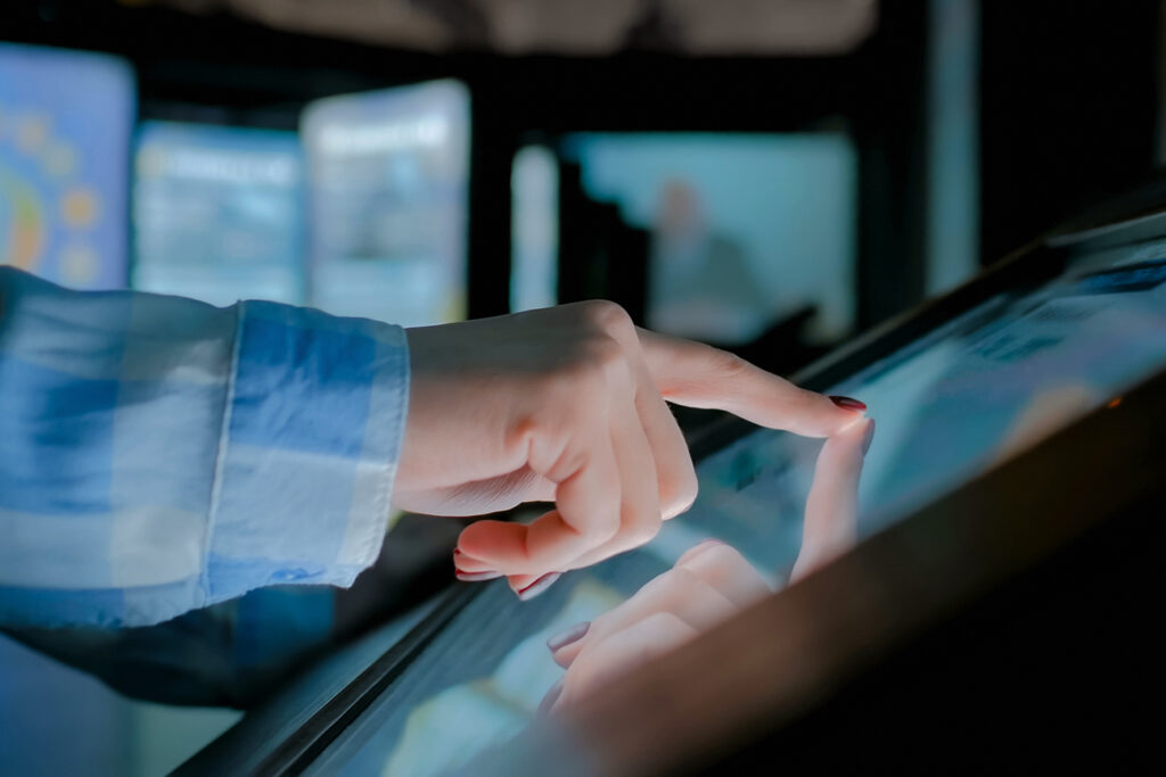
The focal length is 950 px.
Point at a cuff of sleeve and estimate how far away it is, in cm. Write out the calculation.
Position in the image: (305, 448)
Edges: (273, 584), (336, 319)
Size in pixels = √((336 − 273)² + (584 − 319)²) = 272 px
Physical size ≈ 10.0 cm
Depth = focal length × physical size / size in pixels = 950 × 10.0 / 272 = 34.9 cm
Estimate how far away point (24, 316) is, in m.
0.338
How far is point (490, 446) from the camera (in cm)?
35.6
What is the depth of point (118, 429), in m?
0.336
